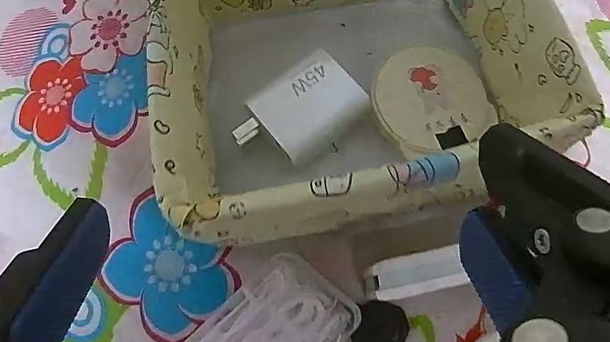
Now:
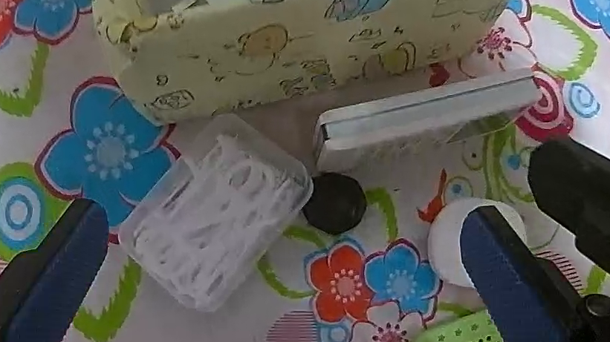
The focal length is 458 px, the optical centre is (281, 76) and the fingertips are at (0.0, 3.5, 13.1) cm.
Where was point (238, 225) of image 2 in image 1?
out of view
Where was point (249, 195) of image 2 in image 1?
[300, 326]
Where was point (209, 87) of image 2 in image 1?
[268, 233]
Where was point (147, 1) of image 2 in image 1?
[209, 134]
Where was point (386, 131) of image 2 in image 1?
[435, 282]
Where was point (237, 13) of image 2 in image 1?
[299, 205]
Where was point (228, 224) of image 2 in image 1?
out of view
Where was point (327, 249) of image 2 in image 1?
out of view
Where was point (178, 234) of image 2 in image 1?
out of view
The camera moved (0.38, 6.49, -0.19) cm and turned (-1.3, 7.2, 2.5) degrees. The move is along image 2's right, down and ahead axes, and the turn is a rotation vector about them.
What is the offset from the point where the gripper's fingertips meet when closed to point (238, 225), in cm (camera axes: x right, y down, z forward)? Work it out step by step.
In image 1: out of view, so can't triangulate
Estimated depth ≈ 20.1 cm
Right of the camera ≈ -2.0 cm
Down from the camera ≈ 6.8 cm
From the fingertips = (right, down, depth) - fingertips = (-2.0, 6.8, 20.1) - (0.0, 3.5, 13.1) = (-2.0, 3.3, 7.0) cm
Between the fingers? no
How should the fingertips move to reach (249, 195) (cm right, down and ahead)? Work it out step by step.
In image 1: (300, 326)
Lens distortion: too large to triangulate
Estimated depth ≈ 20.7 cm
Right of the camera = (x - centre x) × depth / focal length = (249 - 281) × 20.7 / 458 = -1.4 cm
Down from the camera = (y - centre y) × depth / focal length = (195 - 76) × 20.7 / 458 = 5.4 cm
From the fingertips = (right, down, depth) - fingertips = (-1.4, 5.4, 20.7) - (0.0, 3.5, 13.1) = (-1.4, 1.9, 7.6) cm
Between the fingers? no
